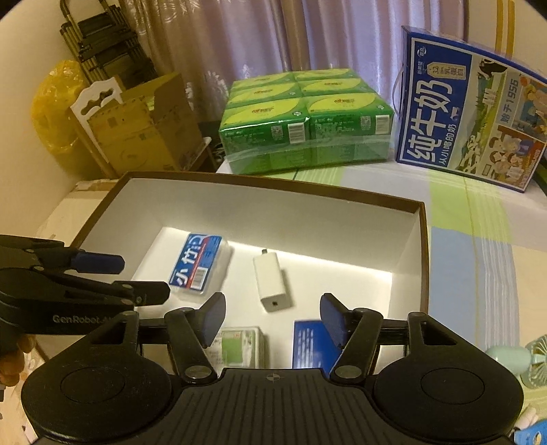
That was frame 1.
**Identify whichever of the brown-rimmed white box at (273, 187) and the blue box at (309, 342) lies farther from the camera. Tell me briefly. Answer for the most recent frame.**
The brown-rimmed white box.

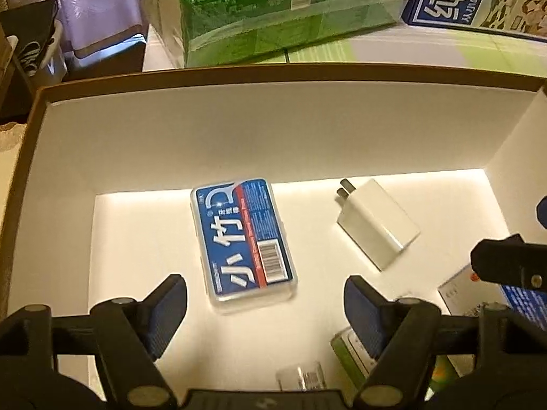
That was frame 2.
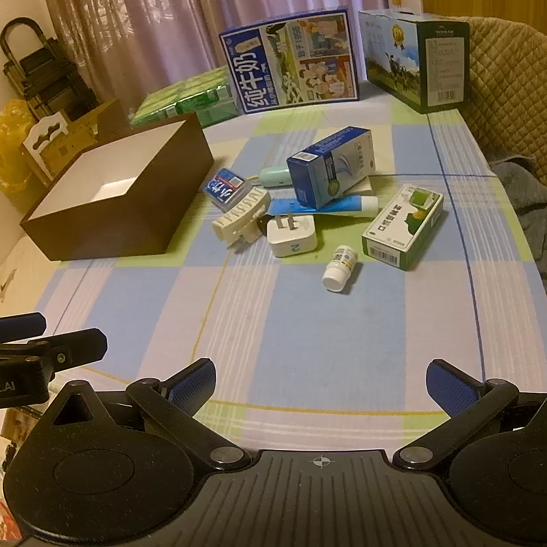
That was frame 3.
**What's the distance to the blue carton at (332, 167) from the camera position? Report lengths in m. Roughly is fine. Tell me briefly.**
The blue carton at (332, 167) sits about 0.38m away.

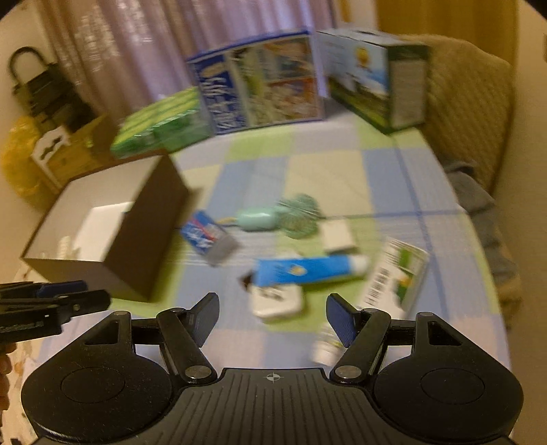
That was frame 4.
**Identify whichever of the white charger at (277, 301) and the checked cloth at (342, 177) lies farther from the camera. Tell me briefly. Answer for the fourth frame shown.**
It's the checked cloth.

